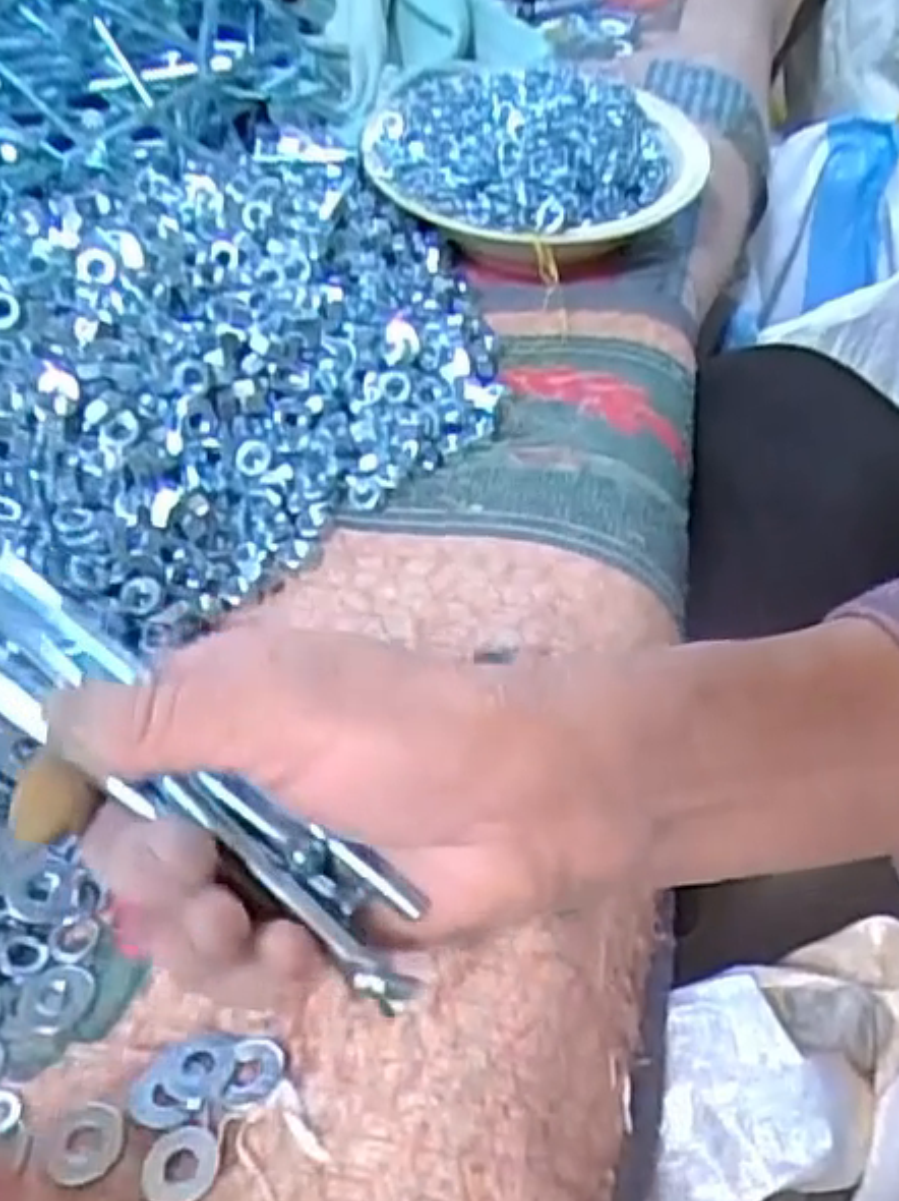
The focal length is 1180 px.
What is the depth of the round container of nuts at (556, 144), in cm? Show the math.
Edges: (360, 153), (709, 153)
Actual size ≈ 17.8 cm
Apparent size = 709 - 360 = 349 px
Distance from the camera = focal length × actual size / apparent size = 1180 × 17.8 / 349 = 60.2 cm
